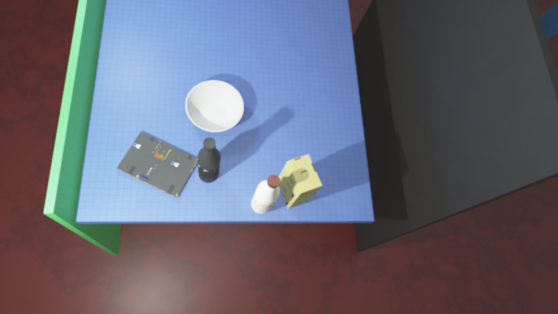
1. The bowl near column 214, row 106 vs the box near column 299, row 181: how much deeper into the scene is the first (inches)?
Seen from the camera, the bowl near column 214, row 106 lies further off than the box near column 299, row 181 by about 8.8 inches.
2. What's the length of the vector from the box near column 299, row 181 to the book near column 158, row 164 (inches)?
A string stretched from the box near column 299, row 181 to the book near column 158, row 164 would measure 16.4 inches.
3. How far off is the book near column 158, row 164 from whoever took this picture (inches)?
The book near column 158, row 164 has a depth from the camera of 45.9 inches.
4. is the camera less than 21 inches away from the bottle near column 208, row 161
no
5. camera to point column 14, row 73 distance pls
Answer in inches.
Looking through the camera, point column 14, row 73 is about 73.1 inches away.
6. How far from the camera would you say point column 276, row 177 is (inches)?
The distance between the lens and point column 276, row 177 is 38.6 inches.
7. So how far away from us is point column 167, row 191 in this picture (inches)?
From the viewpoint of this photo, point column 167, row 191 is 45.0 inches away.
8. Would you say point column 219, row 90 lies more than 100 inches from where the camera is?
no
